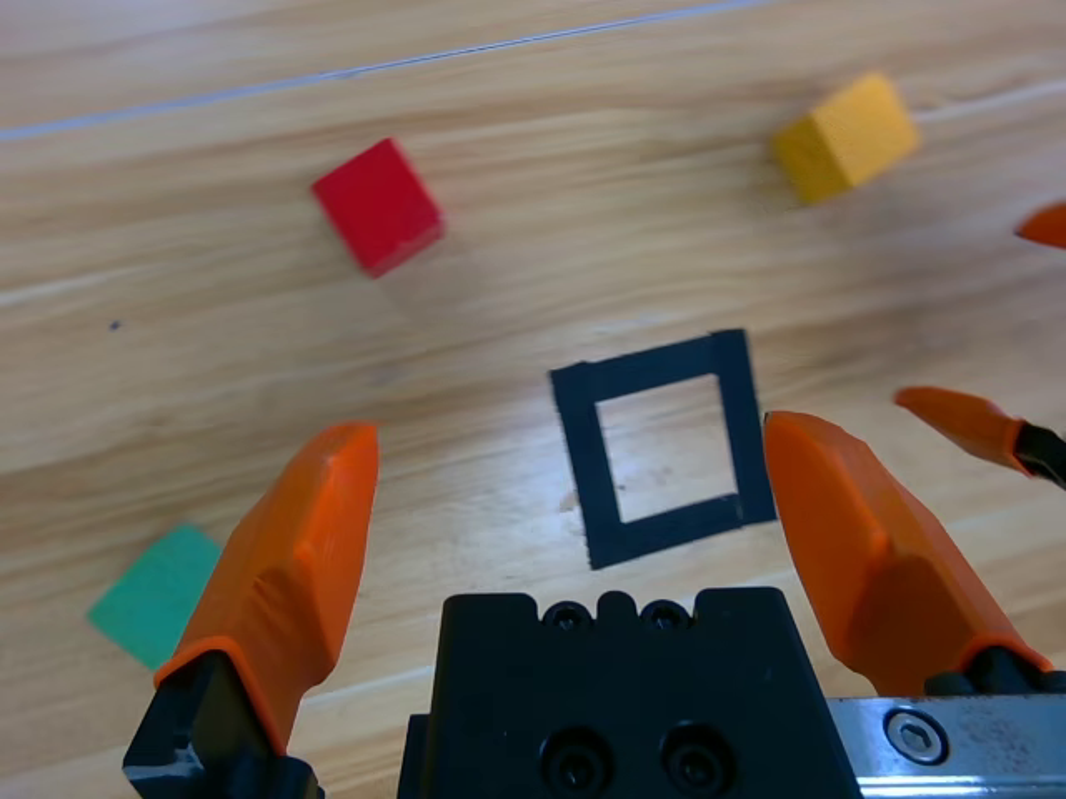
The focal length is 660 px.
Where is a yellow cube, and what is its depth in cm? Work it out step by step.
Location: (860, 132)
Opposite edges: (823, 103), (868, 178)
Size in the image = sqrt((868 - 823)^2 + (178 - 103)^2) = 87 px
Actual size: about 3.9 cm
Depth = focal length * actual size / size in the image = 660 * 3.9 / 87 = 29.6 cm
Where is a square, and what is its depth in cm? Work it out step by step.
Location: (587, 383)
Opposite edges: (647, 352), (687, 541)
Size in the image = sqrt((687 - 647)^2 + (541 - 352)^2) = 193 px
Actual size: about 9.9 cm
Depth = focal length * actual size / size in the image = 660 * 9.9 / 193 = 33.9 cm
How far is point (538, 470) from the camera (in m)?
0.32
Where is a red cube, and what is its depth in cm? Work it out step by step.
Location: (378, 207)
Opposite edges: (339, 234), (421, 182)
Size in the image = sqrt((421 - 339)^2 + (234 - 182)^2) = 97 px
Actual size: about 3.9 cm
Depth = focal length * actual size / size in the image = 660 * 3.9 / 97 = 26.5 cm
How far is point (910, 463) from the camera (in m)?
0.35
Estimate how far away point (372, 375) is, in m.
0.31
